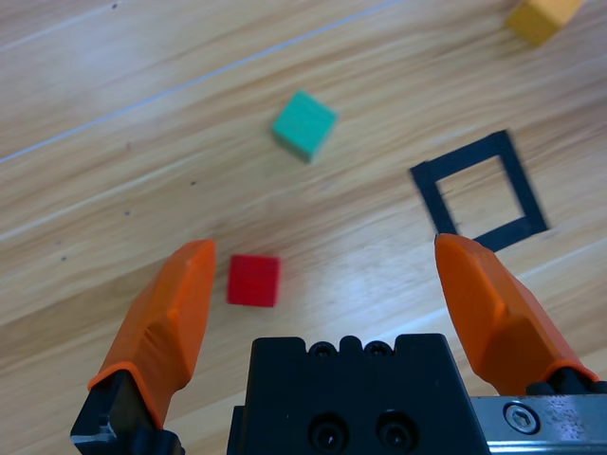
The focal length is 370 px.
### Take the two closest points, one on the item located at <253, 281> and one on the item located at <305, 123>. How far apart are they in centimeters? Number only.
8

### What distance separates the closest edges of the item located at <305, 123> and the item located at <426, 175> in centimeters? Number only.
8

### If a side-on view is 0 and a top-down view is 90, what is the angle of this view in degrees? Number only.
87

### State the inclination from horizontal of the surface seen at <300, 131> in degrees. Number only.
1

